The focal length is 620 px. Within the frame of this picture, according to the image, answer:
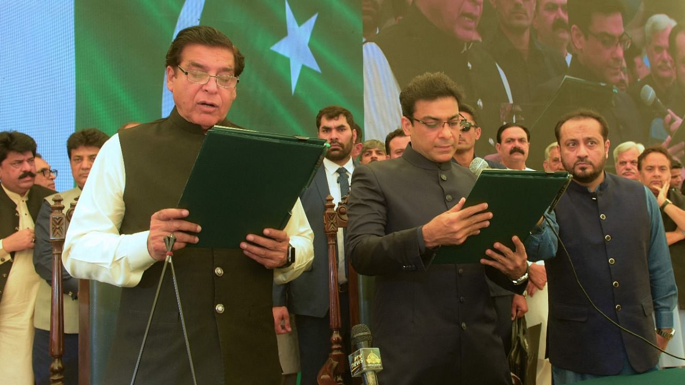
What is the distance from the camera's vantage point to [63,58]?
4.55 m

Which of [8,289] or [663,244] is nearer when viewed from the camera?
[663,244]

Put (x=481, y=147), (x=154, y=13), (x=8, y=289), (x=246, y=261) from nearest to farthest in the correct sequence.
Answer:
(x=246, y=261)
(x=8, y=289)
(x=154, y=13)
(x=481, y=147)

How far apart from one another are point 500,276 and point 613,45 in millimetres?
5484

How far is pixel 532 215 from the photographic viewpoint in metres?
1.79

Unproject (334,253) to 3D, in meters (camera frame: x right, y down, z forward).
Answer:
(-0.04, 0.28, 2.86)

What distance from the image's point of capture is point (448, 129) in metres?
2.10

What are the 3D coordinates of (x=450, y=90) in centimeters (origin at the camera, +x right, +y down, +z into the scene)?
(37, -35, 212)

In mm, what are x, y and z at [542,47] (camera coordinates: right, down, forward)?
(2029, -1471, 6297)

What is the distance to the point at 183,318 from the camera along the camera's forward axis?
165 centimetres

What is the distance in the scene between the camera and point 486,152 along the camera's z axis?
596 centimetres

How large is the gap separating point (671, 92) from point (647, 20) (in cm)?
84

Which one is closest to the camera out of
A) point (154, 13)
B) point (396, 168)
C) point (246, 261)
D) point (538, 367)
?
point (246, 261)

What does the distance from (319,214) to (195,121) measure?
1489 millimetres

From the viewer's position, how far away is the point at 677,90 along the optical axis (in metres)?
6.83

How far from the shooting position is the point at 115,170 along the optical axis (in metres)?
1.72

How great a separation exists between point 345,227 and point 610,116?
15.0ft

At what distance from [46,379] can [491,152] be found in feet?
14.0

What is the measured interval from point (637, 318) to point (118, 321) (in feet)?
5.96

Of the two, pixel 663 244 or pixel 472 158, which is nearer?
pixel 663 244

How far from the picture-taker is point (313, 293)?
3104 mm

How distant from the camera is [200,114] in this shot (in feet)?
5.89

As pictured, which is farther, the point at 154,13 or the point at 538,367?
the point at 154,13
